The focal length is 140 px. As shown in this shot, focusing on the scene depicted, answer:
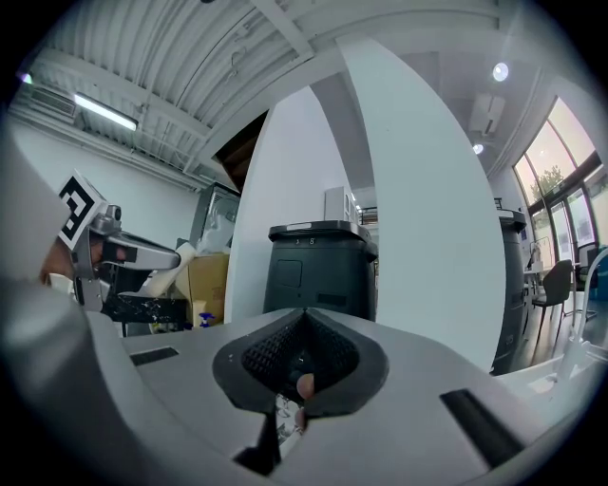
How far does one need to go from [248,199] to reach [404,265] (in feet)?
3.038

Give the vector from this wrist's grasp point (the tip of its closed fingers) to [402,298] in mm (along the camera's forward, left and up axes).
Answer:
(78, -155, -38)

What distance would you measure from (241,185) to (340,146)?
3.460 metres

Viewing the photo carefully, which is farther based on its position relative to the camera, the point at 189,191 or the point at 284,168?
the point at 189,191

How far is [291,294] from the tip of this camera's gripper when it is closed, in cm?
59.3

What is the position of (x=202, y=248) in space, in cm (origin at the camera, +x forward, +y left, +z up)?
(101.1, 82.1, -7.6)

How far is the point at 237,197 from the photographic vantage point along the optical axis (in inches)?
70.68

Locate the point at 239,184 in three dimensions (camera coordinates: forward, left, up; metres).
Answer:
(2.442, 1.211, 1.008)

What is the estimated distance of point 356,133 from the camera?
347.4 cm

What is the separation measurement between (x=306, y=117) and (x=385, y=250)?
220.7cm

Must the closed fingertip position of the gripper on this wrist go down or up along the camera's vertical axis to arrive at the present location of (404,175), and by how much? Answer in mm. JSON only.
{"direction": "up", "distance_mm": 168}

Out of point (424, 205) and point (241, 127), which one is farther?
point (241, 127)

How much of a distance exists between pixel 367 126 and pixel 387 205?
0.700 feet

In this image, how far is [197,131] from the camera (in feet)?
4.830

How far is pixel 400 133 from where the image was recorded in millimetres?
227

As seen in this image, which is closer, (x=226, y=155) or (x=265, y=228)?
(x=265, y=228)

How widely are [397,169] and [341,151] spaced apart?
4.998 m

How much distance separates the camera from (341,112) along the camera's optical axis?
2875 mm

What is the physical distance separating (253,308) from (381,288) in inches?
35.19

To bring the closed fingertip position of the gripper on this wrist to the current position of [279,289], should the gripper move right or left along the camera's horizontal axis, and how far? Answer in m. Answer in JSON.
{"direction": "left", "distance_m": 0.122}

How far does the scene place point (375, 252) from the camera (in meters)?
0.670

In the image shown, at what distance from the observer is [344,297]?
0.552 m

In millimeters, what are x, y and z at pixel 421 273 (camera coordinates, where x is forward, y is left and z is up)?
(177, -174, -53)

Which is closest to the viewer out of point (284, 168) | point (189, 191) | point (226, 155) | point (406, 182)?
point (406, 182)

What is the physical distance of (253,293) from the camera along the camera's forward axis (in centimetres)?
88.2

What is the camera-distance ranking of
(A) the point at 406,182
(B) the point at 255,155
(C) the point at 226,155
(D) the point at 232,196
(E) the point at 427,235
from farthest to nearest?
(C) the point at 226,155, (D) the point at 232,196, (B) the point at 255,155, (A) the point at 406,182, (E) the point at 427,235

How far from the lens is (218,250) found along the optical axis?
59.49 inches
